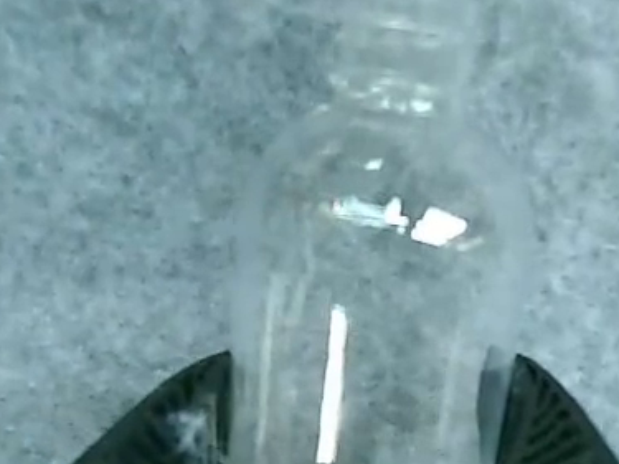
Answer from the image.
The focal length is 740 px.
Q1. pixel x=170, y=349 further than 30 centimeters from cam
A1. nope

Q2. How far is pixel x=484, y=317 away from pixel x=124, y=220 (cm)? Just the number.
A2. 6.2

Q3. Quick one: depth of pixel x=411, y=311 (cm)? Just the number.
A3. 12.2

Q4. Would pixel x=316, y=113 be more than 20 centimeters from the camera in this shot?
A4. nope

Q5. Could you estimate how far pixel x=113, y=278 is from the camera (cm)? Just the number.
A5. 13.0

